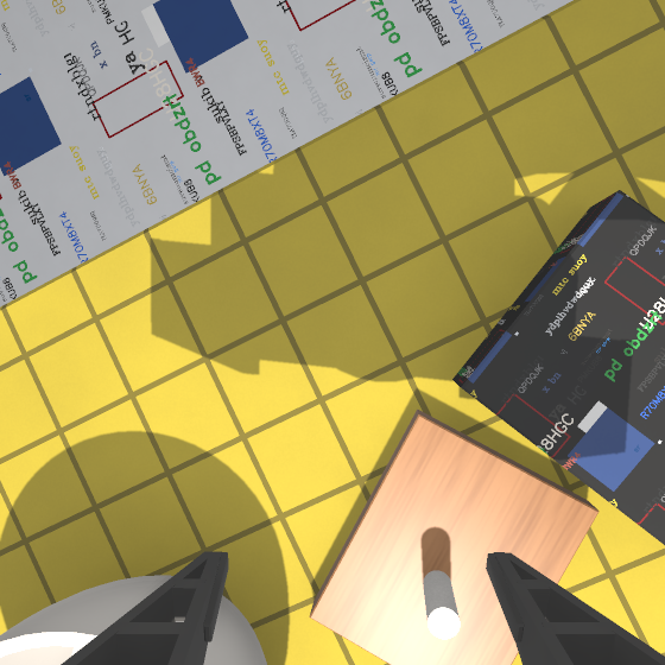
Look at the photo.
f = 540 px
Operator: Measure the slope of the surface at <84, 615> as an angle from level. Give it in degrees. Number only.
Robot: 87
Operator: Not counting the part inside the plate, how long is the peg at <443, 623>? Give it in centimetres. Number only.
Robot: 2.4
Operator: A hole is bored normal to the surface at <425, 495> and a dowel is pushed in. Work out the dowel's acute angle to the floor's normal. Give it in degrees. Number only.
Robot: 0
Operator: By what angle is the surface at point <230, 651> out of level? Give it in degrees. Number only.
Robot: 81
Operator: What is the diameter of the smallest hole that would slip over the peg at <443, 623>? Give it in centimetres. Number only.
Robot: 0.9
